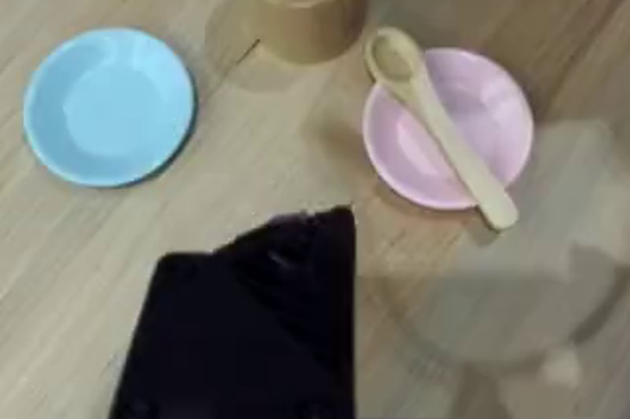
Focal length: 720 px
Can the hand, opened 3.5 cm, get around the light blue plate near 111,95? Answer: no
depth of the pink plate near 477,91 Answer: It's about 34.3 cm away.
Where along the depth axis is the light blue plate near 111,95, counting from the camera? Answer: It's 34.5 cm away.
